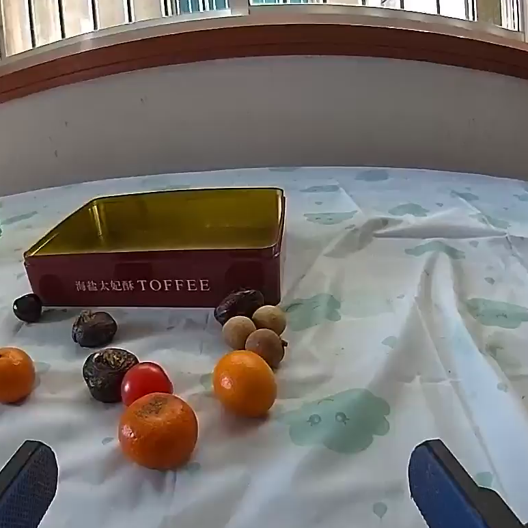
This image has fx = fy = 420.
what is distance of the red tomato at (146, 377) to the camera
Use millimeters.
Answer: 239mm
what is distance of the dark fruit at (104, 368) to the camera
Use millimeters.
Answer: 254mm
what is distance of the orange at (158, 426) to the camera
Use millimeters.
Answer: 202mm
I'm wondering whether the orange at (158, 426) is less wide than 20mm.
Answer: No
